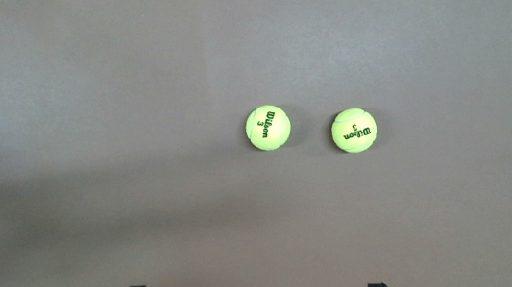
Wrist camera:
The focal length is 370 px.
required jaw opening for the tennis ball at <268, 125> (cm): 7
